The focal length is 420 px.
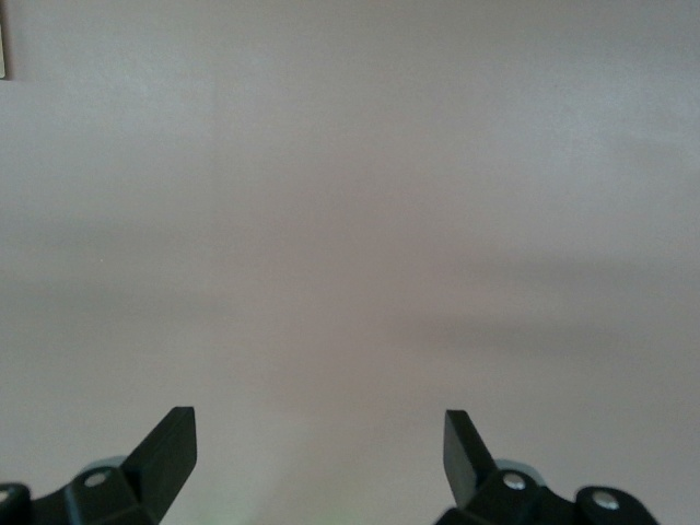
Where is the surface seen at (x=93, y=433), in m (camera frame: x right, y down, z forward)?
(-0.367, 0.240, 0.593)

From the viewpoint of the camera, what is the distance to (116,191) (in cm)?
51.0

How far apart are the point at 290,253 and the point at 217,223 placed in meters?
0.096

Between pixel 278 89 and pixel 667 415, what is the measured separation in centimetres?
66.1

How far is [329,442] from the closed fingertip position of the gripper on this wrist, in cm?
46.7

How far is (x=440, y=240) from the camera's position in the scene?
51.8cm

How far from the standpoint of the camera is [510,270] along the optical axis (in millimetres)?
526

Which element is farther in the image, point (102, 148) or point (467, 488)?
point (102, 148)

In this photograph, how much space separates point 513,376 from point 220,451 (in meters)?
0.420

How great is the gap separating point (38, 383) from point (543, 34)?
77.2 cm

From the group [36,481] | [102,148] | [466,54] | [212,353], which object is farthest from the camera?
[36,481]

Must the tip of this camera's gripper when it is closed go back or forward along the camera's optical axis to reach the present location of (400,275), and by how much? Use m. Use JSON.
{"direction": "forward", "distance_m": 0.366}

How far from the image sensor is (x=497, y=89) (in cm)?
47.5

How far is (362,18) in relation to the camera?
1.509 feet

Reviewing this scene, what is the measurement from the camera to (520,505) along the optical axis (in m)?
0.095

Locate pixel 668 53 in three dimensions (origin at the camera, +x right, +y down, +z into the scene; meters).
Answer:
(0.349, -0.233, 0.464)

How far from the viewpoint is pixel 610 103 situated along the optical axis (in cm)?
47.7

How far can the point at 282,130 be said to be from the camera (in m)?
0.490

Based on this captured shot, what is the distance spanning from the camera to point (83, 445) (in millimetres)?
598

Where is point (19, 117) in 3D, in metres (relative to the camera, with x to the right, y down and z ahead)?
(-0.390, -0.172, 0.491)

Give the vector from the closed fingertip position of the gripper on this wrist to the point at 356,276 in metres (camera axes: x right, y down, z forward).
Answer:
(0.015, -0.045, 0.367)

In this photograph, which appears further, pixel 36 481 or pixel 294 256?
pixel 36 481

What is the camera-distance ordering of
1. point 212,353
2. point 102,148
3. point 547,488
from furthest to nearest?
point 212,353, point 102,148, point 547,488

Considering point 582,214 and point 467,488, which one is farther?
point 582,214

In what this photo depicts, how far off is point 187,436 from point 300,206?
15.28 inches

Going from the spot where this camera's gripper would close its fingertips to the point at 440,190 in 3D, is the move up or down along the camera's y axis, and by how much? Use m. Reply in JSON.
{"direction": "up", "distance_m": 0.147}

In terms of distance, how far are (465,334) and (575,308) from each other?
5.64 inches
